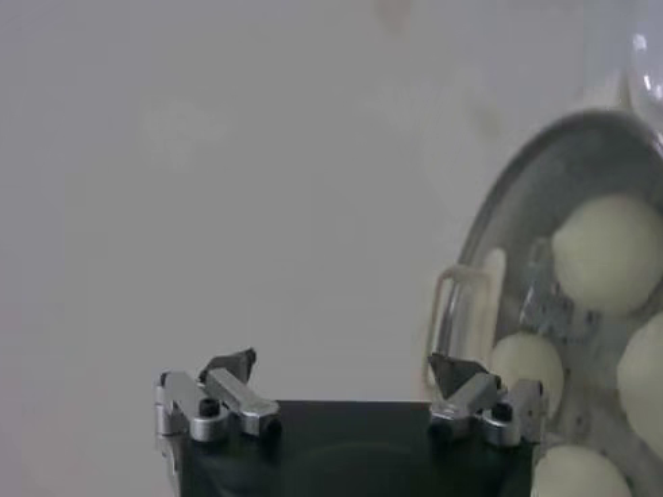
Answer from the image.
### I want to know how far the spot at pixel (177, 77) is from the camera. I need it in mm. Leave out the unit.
652

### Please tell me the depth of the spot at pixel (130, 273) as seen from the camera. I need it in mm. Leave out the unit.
597

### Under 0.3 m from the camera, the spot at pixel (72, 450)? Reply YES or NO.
NO

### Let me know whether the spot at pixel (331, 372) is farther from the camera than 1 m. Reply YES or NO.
NO

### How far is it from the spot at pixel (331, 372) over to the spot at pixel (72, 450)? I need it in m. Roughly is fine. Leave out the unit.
0.34

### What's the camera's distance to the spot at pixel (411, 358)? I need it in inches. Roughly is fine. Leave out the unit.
24

